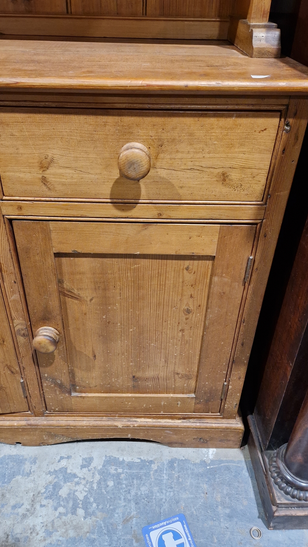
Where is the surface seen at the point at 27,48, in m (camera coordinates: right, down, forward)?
(-0.26, -0.47, 0.80)

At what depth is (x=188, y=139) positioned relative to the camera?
0.68 m

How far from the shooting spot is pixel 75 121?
0.66 m

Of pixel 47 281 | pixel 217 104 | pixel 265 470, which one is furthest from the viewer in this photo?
pixel 265 470

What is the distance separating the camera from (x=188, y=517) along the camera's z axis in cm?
98

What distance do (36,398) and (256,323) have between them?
1.98 feet

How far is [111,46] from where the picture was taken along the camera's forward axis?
84 cm

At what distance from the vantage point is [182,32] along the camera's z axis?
36.4 inches

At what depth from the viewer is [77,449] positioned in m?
1.12

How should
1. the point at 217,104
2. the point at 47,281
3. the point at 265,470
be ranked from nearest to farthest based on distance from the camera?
the point at 217,104 < the point at 47,281 < the point at 265,470

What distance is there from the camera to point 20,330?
2.99ft

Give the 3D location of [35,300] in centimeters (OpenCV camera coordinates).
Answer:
(-26, 6, 87)

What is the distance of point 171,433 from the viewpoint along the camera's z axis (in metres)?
1.10

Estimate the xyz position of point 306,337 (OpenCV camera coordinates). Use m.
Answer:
(0.31, 0.13, 0.82)

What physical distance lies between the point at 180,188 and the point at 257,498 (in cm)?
82

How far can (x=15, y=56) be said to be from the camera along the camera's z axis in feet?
2.39

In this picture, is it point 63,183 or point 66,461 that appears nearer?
point 63,183

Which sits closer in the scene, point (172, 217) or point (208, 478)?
point (172, 217)

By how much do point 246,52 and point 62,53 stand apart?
0.37m

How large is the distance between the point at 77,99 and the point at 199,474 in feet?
3.16

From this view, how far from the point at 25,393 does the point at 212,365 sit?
1.61 ft

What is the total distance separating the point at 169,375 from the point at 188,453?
28 centimetres
